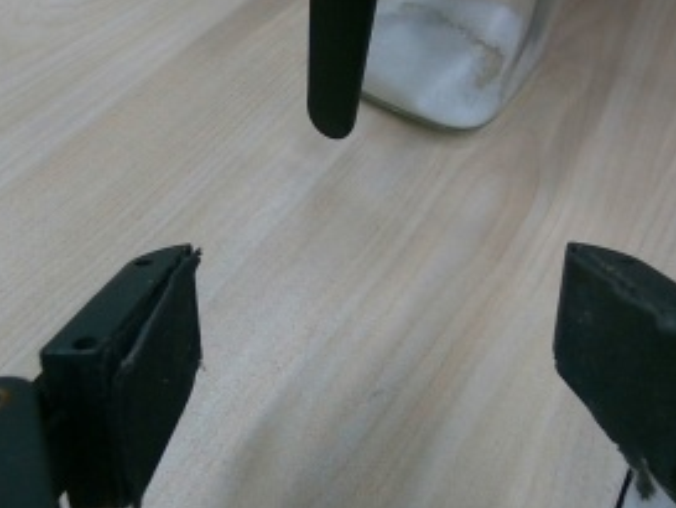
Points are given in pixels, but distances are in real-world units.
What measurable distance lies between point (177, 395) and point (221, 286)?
0.241ft

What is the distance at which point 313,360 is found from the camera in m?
0.143

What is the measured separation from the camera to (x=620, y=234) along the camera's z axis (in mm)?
168

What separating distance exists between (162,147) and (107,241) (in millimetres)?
40

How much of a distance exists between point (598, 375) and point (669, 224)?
10.8 cm

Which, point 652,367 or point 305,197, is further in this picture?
point 305,197

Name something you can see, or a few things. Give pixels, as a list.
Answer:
- jar [456, 26]

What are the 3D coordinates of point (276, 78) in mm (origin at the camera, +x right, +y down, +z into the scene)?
(-24, -67, 203)

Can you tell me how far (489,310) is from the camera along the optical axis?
0.152 metres

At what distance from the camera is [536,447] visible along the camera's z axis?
132mm

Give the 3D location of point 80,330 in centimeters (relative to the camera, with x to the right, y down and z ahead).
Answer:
(-3.2, 0.9, 6.6)

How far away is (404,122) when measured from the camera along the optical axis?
192 millimetres

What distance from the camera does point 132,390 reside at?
2.65 inches

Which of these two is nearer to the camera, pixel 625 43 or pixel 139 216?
pixel 139 216

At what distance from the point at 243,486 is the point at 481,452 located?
0.188ft

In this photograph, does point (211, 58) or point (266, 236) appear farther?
point (211, 58)

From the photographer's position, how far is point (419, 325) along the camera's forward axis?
0.149m

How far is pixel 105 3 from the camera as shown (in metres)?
0.226
